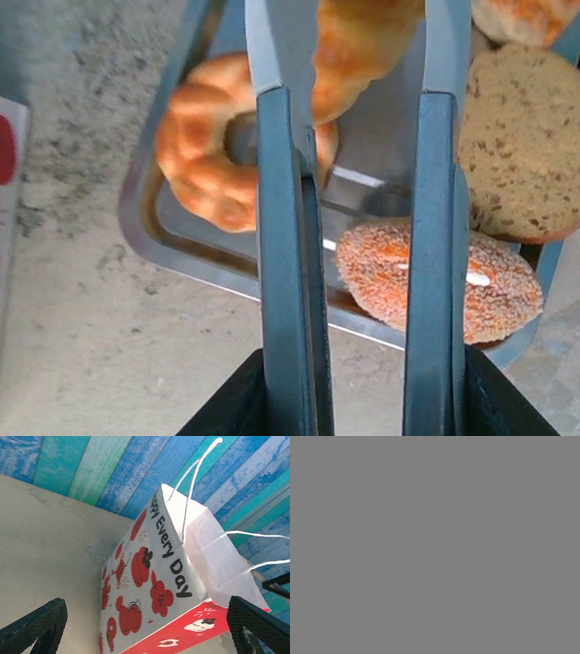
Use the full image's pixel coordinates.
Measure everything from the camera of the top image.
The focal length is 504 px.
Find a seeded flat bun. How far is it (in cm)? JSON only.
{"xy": [533, 140], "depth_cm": 27.9}
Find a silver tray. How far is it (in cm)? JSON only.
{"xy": [179, 243], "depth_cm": 30.6}
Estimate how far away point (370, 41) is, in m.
0.16
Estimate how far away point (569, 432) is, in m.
0.29
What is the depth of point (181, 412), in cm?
30.2
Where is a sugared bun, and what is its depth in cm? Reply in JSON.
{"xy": [502, 292], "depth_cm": 24.8}
